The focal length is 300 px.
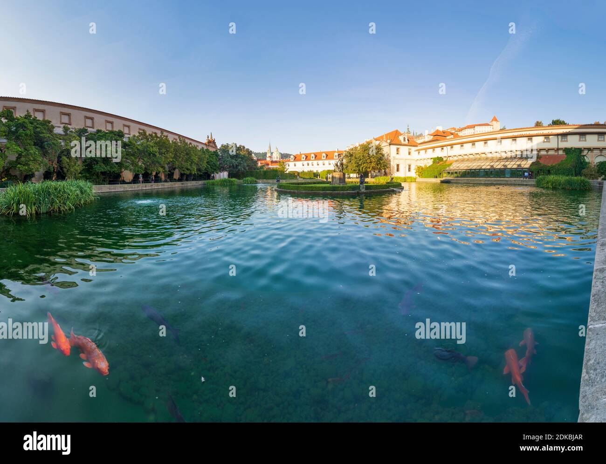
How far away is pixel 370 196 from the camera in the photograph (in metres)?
29.5

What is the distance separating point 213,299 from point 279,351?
2.42 meters

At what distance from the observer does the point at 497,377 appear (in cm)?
411

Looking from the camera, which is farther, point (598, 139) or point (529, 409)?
point (598, 139)

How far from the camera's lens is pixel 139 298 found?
6.52 m

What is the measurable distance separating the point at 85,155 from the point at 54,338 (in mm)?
39893

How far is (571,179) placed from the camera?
33781 mm

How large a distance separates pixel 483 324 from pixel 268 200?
24.6m

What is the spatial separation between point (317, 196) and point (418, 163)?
5464cm

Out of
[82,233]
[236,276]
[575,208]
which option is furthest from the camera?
[575,208]

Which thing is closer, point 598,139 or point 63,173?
point 63,173

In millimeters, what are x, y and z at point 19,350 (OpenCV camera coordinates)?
(-4613, 1933, 4844)

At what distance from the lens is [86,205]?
23062 millimetres

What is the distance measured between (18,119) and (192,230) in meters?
29.7

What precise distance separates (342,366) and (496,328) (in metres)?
2.96

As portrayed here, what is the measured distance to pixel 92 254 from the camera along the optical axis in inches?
394

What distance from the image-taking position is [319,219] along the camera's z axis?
16328mm

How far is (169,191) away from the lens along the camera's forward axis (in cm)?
4112

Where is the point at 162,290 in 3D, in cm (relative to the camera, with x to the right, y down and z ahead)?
(-327, 135, 694)

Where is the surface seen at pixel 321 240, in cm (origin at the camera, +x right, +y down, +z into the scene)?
(72, 34, 1159)

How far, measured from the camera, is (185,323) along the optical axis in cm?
551
